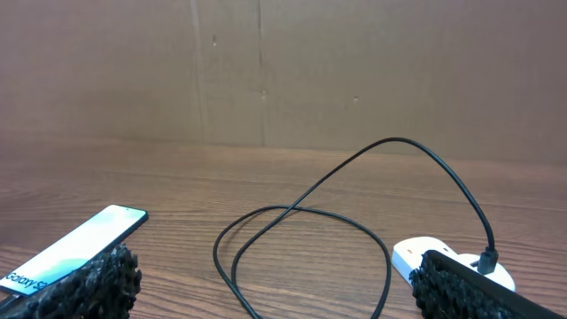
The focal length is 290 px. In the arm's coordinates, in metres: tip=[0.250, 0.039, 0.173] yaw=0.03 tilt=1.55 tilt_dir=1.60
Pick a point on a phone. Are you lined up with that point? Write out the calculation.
Phone: at (93, 238)
Spot straight below the gripper: below the picture
Offset right in the picture ≈ -0.252 m
Offset up in the picture ≈ 0.218 m
Picture right, in the arm's axes = (cos(yaw), sin(yaw)) = (cos(0.03), sin(0.03)) = (1.000, 0.030)
Picture up, in the arm's axes = (-sin(yaw), cos(yaw)) = (-0.030, 1.000)
Move = offset right × picture right + offset up × picture up = -0.252 × (1.000, 0.030) + 0.218 × (-0.030, 1.000) = (-0.259, 0.210) m
New position = tip + move = (0.250, 0.039) + (-0.259, 0.210) = (-0.009, 0.249) m
Distance to move = √((-0.259)² + 0.210²) = 0.333 m
Lined up (within 0.02 m)? 0.333 ≥ 0.02, so no
